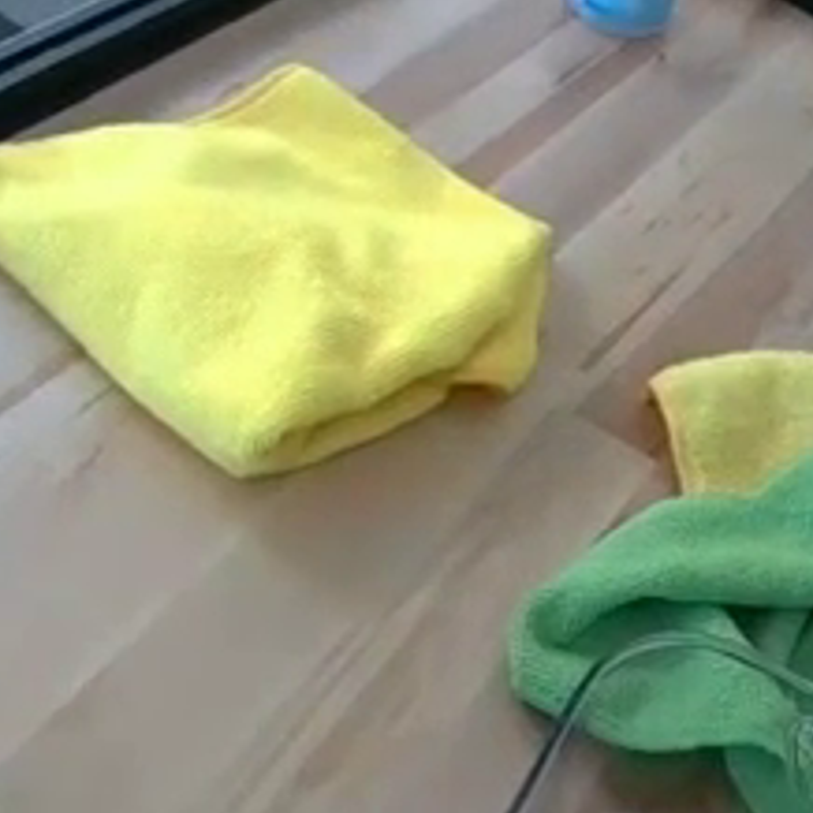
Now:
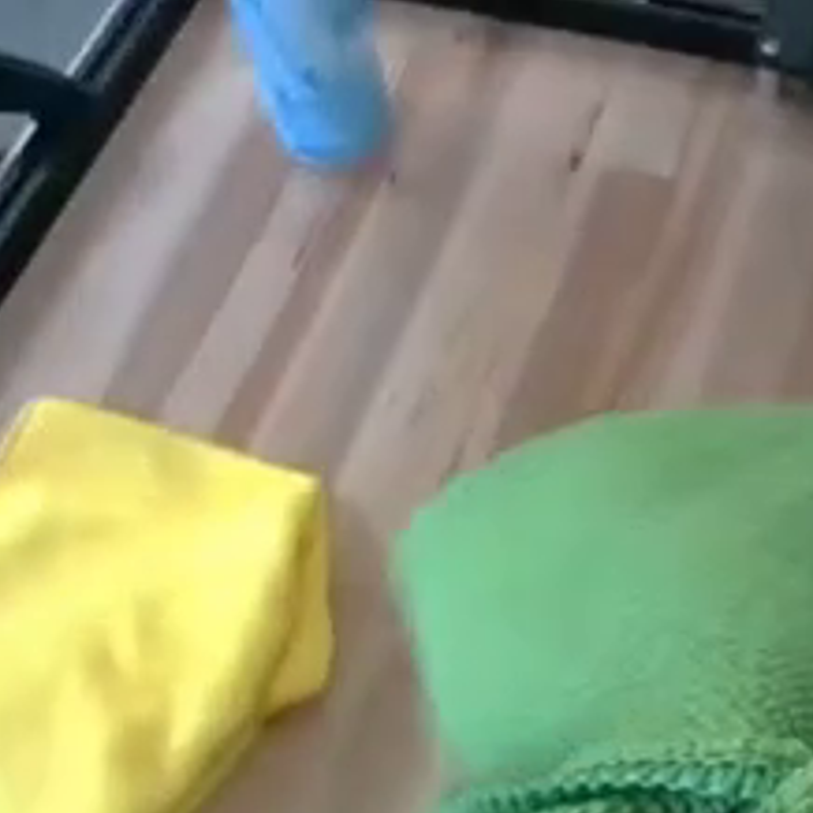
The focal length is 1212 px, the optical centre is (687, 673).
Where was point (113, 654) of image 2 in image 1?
[342, 256]
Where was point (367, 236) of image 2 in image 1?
[627, 88]
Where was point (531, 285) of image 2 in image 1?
[769, 179]
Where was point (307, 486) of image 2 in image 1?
[543, 228]
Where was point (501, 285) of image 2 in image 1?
[742, 169]
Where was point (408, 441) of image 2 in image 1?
[633, 245]
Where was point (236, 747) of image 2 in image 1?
[421, 398]
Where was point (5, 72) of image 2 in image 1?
out of view
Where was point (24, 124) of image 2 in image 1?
out of view
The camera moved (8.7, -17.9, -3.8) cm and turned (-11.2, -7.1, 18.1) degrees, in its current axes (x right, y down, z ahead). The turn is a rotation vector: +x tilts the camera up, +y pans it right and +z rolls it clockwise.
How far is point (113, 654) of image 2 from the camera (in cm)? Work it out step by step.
In image 1: (342, 256)
Lens distortion: small
Without the rotation = (342, 256) rotated by (11.2, 7.1, -18.1) degrees = (322, 108)
Disparity in y = 108 - 654 = -546 px
Pixels from centre = 108 - 673 = -565 px
Depth = (focal length * move down - pixels from centre * move ahead) / disparity = (1212 * (-17.9) - (-565) * (-3.8)) / (-546) = (-21694.8 - 2147) / (-546) = -23841.8 / (-546) = 43.7 cm
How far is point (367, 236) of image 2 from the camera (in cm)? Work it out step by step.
In image 1: (627, 88)
Lens distortion: small
Without the rotation = (627, 88) rotated by (11.2, 7.1, -18.1) degrees = (538, -197)
Disparity in y = -197 - 236 = -433 px
Pixels from centre = -197 - 673 = -870 px
Depth = (focal length * move down - pixels from centre * move ahead) / disparity = (1212 * (-17.9) - (-870) * (-3.8)) / (-433) = (-21694.8 - 3306) / (-433) = -25000.8 / (-433) = 57.7 cm
